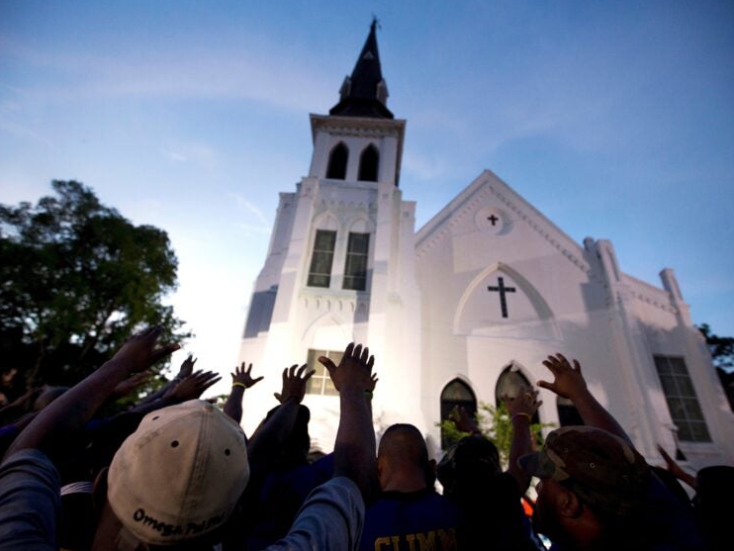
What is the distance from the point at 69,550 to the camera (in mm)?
1381

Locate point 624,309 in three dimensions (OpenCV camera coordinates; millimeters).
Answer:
(9040, 1172, 11852)

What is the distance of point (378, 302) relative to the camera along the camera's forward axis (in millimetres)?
10710

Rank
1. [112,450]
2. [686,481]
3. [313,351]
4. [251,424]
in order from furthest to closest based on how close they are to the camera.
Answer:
1. [313,351]
2. [251,424]
3. [686,481]
4. [112,450]

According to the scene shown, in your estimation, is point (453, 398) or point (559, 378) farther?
point (453, 398)

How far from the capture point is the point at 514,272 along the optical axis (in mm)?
13227

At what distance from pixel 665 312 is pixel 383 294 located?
10.8 m

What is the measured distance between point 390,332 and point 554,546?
8923 millimetres

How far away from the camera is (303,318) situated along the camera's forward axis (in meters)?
11.0

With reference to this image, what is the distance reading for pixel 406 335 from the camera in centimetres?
1088

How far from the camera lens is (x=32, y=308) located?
14.1 metres

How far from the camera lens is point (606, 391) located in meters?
11.1

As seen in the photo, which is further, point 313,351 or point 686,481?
point 313,351

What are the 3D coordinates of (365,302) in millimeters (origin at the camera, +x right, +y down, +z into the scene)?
(-42, 874, 11222)

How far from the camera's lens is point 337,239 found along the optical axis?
12458 mm

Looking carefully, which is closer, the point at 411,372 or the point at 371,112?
the point at 411,372

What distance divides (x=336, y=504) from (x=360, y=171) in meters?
14.8

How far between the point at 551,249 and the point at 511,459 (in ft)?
42.9

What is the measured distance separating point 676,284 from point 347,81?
1858 centimetres

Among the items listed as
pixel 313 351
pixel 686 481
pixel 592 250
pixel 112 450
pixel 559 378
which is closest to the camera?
pixel 112 450

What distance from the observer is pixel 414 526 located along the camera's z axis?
152 centimetres

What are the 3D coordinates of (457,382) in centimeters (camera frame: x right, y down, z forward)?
(298, 350, 1117)

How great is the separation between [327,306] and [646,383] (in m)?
10.5
